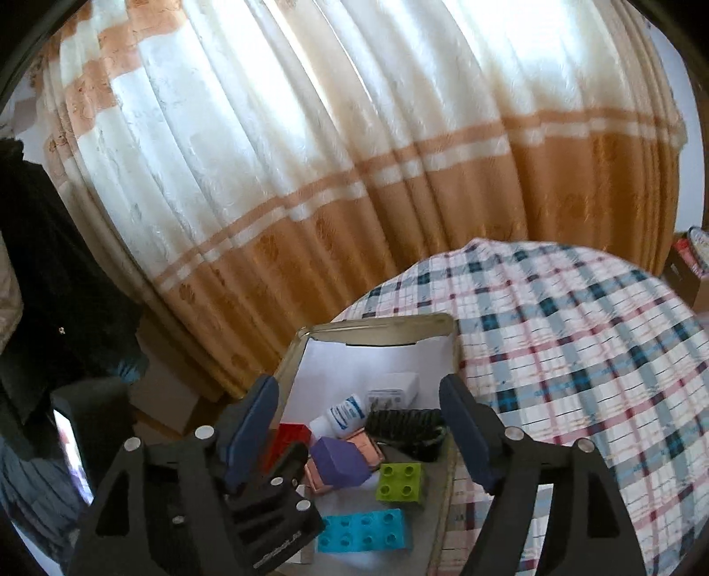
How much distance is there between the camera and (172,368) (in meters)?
1.10

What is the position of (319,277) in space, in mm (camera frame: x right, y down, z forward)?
(-112, -82, 787)

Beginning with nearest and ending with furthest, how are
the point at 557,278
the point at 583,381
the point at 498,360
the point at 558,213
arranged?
the point at 583,381
the point at 498,360
the point at 557,278
the point at 558,213

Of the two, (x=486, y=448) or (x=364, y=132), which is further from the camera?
(x=364, y=132)

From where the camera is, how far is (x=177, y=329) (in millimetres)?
936

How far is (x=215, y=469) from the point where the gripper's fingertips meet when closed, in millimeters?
81

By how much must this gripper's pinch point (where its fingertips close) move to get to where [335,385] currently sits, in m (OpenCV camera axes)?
(-0.027, 0.057, 0.178)

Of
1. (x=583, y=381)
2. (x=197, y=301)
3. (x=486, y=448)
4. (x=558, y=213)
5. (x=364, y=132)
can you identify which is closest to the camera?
(x=486, y=448)

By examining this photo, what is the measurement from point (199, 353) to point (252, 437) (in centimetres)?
114.5

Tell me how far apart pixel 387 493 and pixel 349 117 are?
0.59 metres

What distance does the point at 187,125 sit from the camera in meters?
0.46

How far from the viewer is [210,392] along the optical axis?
1228 millimetres

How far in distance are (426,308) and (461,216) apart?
28.3 centimetres

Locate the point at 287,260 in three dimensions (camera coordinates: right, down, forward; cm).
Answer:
(-19.5, -12.4, 73.6)

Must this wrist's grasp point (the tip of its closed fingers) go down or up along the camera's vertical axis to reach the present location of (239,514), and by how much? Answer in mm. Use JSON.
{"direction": "down", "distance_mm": 61}

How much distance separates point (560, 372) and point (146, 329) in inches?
54.27

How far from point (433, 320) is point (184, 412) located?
1.44 meters

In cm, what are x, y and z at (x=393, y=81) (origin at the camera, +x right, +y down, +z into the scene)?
(6.7, -41.5, 37.5)

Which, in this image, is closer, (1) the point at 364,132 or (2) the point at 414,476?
(2) the point at 414,476

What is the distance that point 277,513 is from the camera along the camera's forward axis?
0.313 feet

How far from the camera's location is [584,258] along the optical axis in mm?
285

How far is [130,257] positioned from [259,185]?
2.084 ft

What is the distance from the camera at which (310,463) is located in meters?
0.22

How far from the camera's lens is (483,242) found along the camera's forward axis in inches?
15.85

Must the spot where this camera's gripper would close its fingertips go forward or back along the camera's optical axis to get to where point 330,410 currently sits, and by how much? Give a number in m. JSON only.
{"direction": "forward", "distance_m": 0.114}

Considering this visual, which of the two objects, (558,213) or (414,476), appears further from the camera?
(558,213)

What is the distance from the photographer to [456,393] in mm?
95
